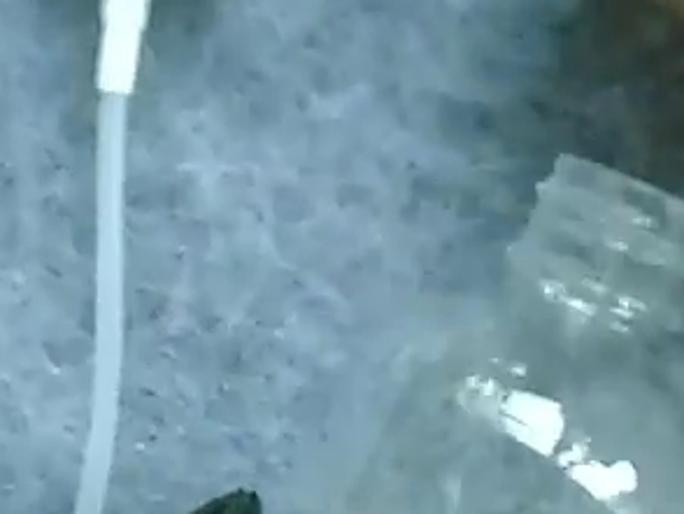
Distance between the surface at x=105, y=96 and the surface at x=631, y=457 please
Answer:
~8.1 cm
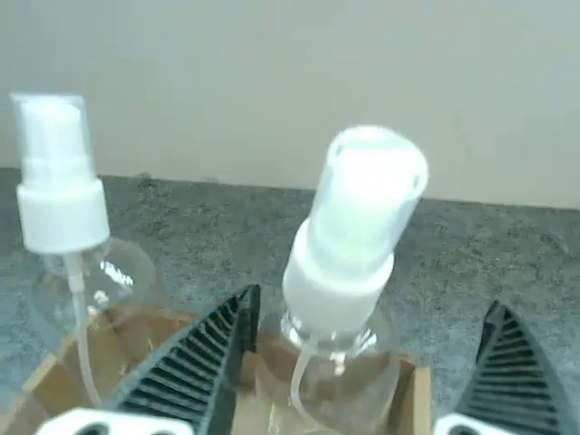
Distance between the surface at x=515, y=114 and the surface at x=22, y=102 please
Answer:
~25.8 cm
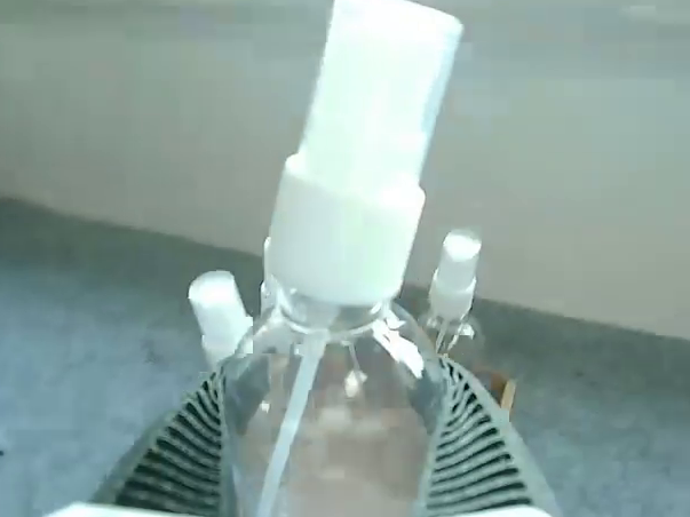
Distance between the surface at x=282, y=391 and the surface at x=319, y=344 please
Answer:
~1.2 cm
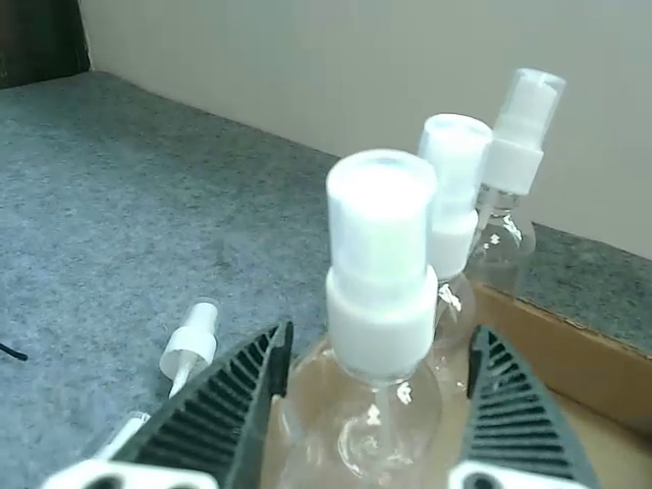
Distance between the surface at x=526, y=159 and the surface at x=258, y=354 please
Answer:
~11.3 cm
